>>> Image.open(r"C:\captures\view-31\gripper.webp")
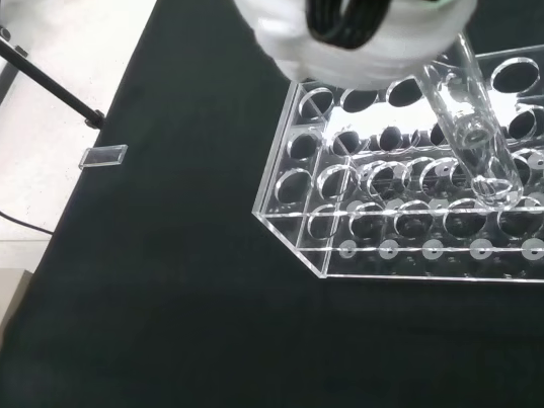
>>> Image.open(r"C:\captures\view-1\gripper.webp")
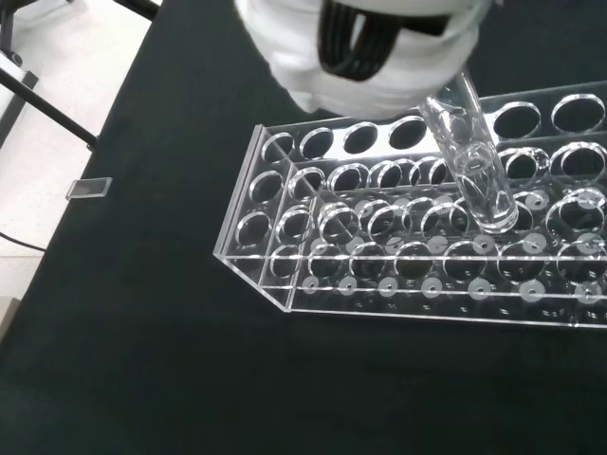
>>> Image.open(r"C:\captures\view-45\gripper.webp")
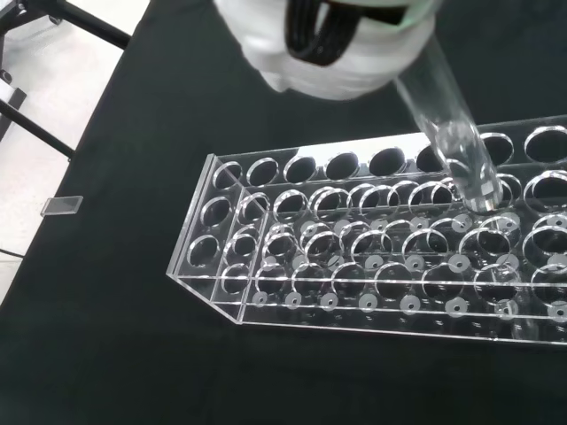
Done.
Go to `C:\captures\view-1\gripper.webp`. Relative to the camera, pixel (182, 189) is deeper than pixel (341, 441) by 15.0 centimeters.
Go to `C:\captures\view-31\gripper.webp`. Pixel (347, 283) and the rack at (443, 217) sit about 6.1 centimeters from each other.
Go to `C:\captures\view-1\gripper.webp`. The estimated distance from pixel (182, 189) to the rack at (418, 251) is 20.5 centimeters.
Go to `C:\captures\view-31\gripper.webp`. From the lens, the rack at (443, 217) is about 31.0 centimeters away.
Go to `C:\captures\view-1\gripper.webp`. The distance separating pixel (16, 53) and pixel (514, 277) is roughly 290.9 centimeters.
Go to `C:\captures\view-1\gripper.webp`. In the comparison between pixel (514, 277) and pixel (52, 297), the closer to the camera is pixel (514, 277).
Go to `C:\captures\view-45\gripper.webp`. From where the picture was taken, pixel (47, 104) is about 232.2 centimeters away.
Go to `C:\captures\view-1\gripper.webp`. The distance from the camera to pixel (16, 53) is 267.5 centimeters.
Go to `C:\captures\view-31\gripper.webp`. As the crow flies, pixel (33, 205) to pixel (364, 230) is 177.9 centimeters.
